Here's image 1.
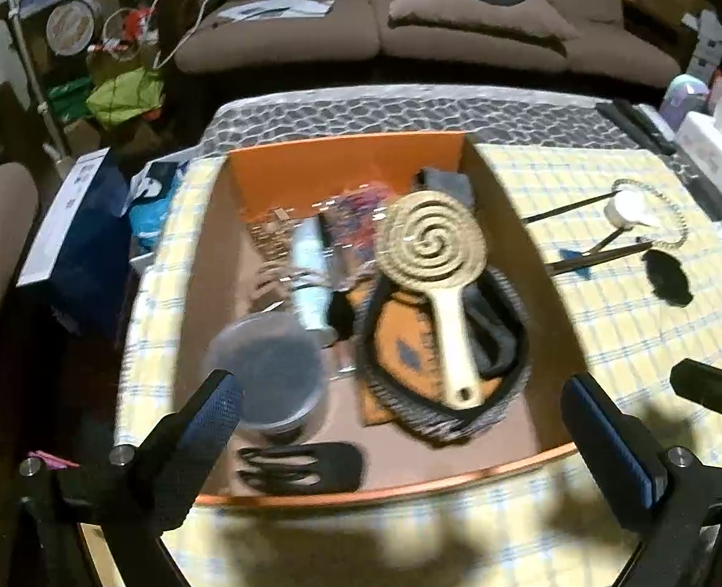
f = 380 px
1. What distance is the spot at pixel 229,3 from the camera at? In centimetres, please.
110.2 centimeters.
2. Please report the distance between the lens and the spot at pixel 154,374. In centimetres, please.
29.4 centimeters.
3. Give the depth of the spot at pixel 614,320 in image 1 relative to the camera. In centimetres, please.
31.8 centimeters.
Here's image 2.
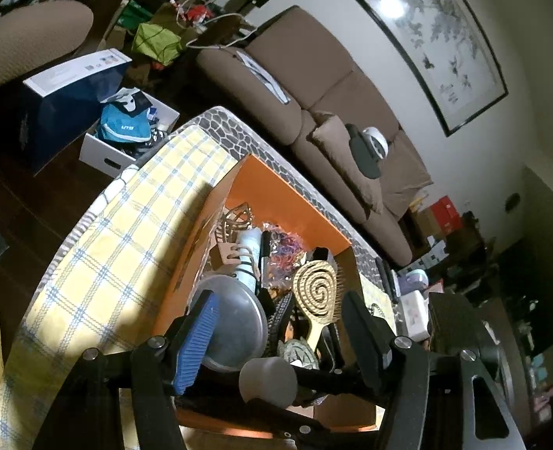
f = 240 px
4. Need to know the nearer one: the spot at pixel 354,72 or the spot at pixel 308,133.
The spot at pixel 308,133.
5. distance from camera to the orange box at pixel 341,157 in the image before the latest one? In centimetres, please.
34.6 centimeters.
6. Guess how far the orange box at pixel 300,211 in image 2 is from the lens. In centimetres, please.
35.7 centimeters.
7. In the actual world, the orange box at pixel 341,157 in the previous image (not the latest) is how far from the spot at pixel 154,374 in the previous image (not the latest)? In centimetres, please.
26.3 centimeters.
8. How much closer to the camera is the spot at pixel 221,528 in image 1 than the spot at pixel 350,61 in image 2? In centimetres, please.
109.0 centimeters.
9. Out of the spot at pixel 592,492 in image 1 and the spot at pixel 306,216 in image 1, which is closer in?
The spot at pixel 592,492 in image 1.
